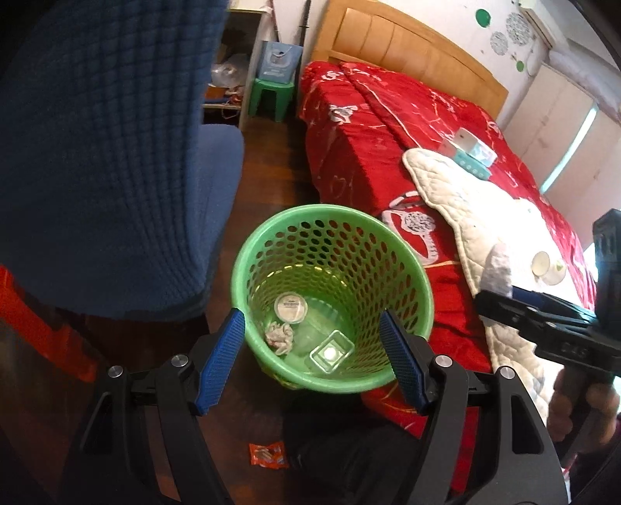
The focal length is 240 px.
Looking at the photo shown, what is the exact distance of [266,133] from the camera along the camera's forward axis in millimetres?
1333

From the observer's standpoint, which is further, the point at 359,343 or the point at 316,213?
the point at 359,343

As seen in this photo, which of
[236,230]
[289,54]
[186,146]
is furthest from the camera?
[289,54]

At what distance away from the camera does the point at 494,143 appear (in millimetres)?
1216

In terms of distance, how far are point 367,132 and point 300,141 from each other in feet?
2.773

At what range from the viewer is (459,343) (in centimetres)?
26.4

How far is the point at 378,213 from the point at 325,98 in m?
0.653

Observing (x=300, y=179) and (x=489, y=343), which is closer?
(x=489, y=343)

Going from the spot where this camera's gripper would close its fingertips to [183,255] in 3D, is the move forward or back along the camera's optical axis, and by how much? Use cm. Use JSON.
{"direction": "forward", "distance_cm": 5.0}

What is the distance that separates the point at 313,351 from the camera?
0.460 meters

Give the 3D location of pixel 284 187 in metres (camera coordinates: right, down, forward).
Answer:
(-0.126, -0.291, 1.078)

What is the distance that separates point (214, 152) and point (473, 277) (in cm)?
49.7

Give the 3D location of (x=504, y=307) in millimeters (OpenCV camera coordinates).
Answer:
(139, 40, 128)

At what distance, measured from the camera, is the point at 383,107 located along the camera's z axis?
68.6 cm

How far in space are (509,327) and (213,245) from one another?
41.3 centimetres

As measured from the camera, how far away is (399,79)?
3.652 ft

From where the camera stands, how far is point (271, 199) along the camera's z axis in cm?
101.2

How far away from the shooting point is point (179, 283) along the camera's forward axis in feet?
0.718

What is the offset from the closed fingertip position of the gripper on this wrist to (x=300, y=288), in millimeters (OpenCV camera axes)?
(-24, 45, 382)

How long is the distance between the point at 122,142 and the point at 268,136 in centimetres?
141.4

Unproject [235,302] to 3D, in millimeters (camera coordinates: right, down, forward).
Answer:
(-85, 57, 250)

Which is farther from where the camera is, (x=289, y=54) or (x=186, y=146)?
(x=289, y=54)

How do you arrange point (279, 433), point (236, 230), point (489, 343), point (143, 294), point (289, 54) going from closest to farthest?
point (143, 294), point (489, 343), point (279, 433), point (236, 230), point (289, 54)

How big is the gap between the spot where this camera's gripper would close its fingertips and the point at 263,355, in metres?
0.128

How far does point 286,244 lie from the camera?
14.88 inches

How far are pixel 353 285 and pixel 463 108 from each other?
1697mm

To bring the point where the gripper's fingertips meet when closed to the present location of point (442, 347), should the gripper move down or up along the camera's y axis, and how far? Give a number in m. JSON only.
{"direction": "down", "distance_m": 0.097}
